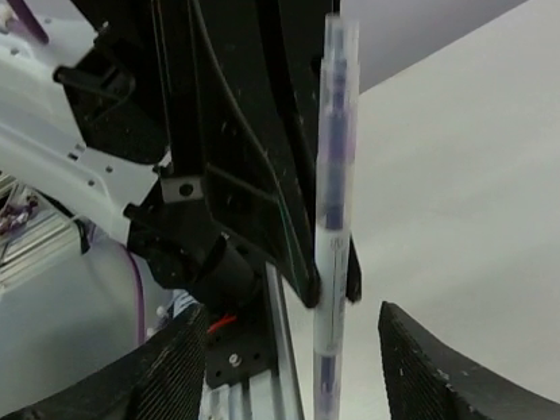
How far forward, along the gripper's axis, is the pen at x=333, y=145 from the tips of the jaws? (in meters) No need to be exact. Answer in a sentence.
Counting only the direction the gripper points, the pen at x=333, y=145 is ahead of the jaw tips by 0.03 meters.
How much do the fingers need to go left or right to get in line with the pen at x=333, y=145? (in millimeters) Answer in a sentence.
Compared with the fingertips, the pen at x=333, y=145 sits off to the side by 12 millimeters to the right.
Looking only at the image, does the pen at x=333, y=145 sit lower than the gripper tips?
No.
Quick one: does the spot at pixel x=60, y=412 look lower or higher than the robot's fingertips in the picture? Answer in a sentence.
In the picture, the spot at pixel x=60, y=412 appears lower than the robot's fingertips.
